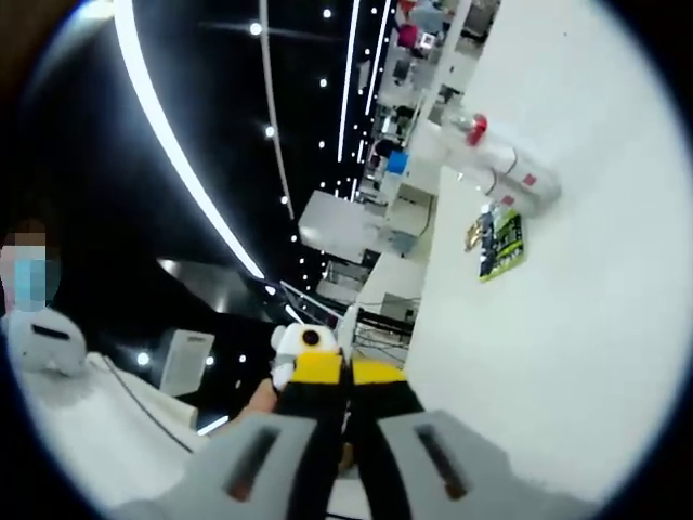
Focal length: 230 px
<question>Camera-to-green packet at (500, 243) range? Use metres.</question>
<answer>approx. 0.3m</answer>
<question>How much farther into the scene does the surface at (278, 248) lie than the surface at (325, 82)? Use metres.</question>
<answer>approx. 1.4m</answer>
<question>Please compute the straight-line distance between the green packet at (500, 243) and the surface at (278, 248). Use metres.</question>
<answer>approx. 4.8m</answer>
